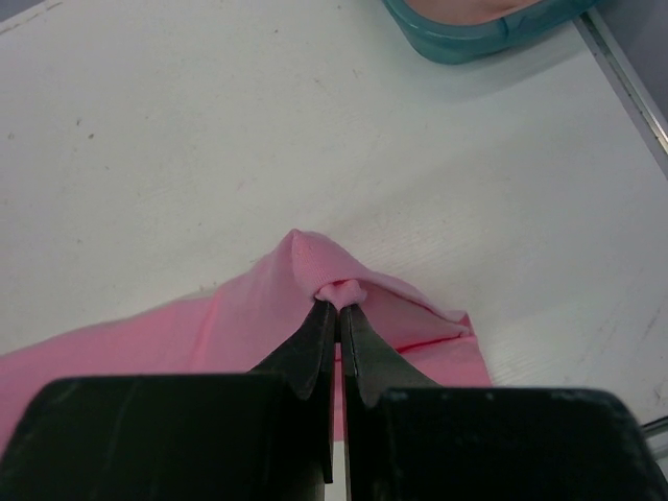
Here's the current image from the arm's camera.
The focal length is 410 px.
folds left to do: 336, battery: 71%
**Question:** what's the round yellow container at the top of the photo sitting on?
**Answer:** it's teal, not yellow, and it's on a white surface

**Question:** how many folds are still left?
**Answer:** there are 336 folds left to do.

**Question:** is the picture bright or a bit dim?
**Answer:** a bit dim

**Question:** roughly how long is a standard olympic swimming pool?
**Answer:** 50 metres

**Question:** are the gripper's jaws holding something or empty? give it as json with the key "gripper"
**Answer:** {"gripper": "holding something"}

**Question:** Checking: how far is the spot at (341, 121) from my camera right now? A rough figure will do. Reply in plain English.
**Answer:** Around 17 inches.

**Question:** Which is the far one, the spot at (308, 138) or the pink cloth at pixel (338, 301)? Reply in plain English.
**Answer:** The spot at (308, 138) is more distant.

